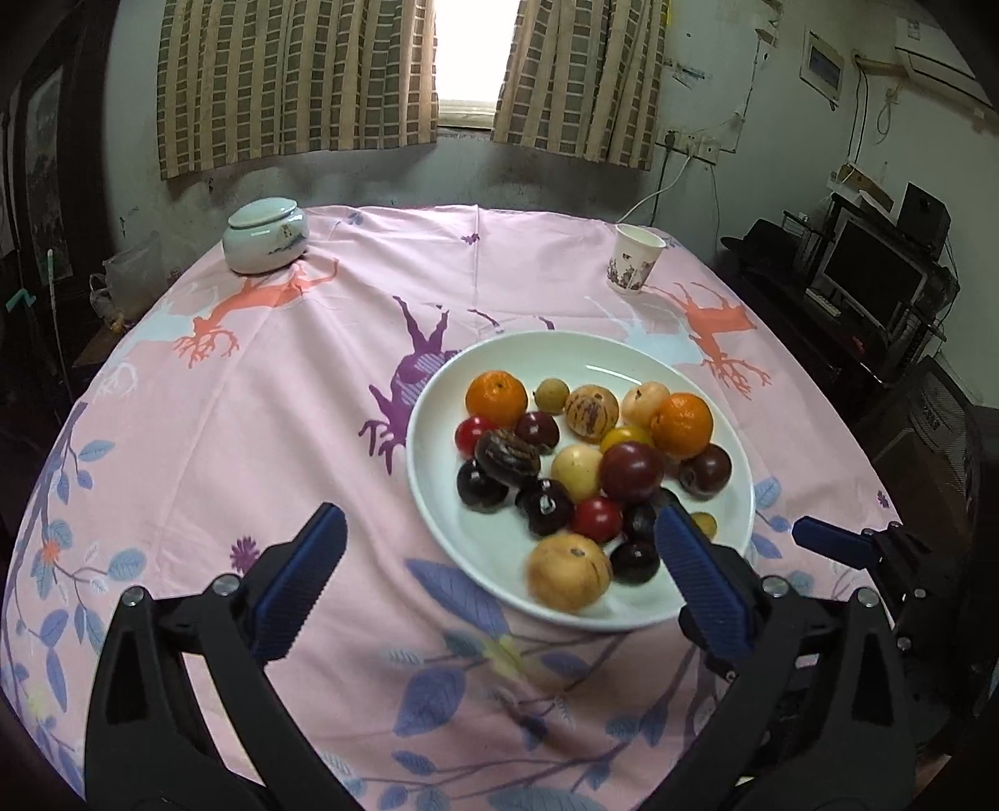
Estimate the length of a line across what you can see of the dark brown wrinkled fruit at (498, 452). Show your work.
True size ≈ 3.9 cm
Edge pixels: (479, 439), (536, 478)
Size in the image = √((536 - 479)² + (478 - 439)²) = 69 px
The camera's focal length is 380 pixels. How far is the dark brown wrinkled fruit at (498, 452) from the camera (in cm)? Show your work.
Distance = focal length · true size / size in the image = 380 · 3.9 / 69 = 21.5 cm
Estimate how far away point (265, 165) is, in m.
0.85
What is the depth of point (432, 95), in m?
0.80
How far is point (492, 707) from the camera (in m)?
0.15
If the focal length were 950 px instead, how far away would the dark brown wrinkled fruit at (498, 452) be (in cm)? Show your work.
Distance = focal length · true size / size in the image = 950 · 3.9 / 69 = 53.7 cm
